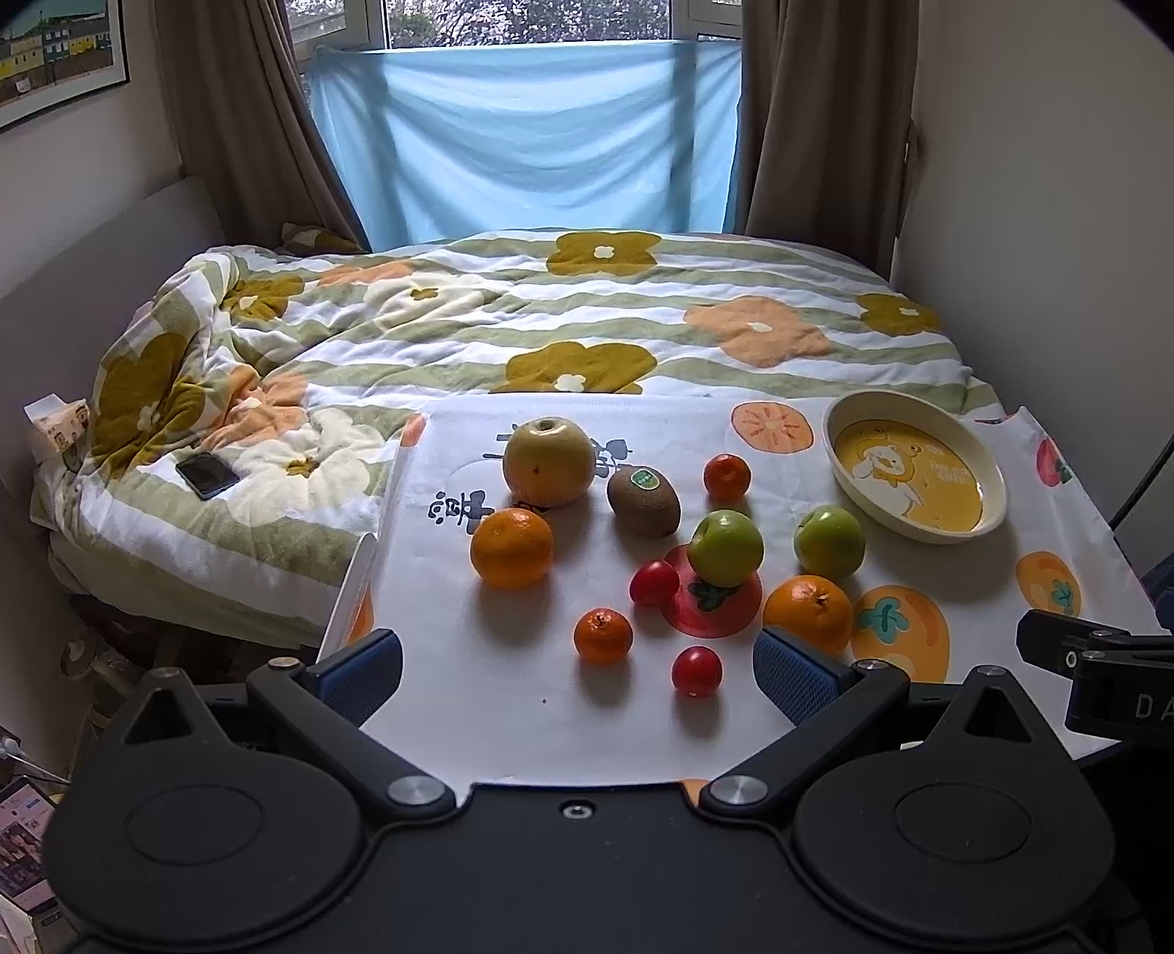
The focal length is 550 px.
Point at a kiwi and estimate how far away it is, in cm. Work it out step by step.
Position in the image: (646, 505)
Endpoints: (608, 501), (679, 501)
Span in pixels = 679 − 608 = 71 px
True span ≈ 5.3 cm
Depth = focal length × true span / span in pixels = 550 × 5.3 / 71 = 41.1 cm
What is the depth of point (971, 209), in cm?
94.5
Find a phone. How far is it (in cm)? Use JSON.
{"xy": [205, 472], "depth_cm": 77.2}
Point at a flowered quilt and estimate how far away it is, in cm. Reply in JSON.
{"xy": [295, 369], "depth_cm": 97.6}
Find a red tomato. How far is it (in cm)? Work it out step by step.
Position in the image: (698, 667)
Endpoints: (671, 671), (722, 671)
Span in pixels = 722 − 671 = 51 px
True span ≈ 3.1 cm
Depth = focal length × true span / span in pixels = 550 × 3.1 / 51 = 33.4 cm
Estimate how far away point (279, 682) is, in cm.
8.7
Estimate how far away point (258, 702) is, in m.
0.082
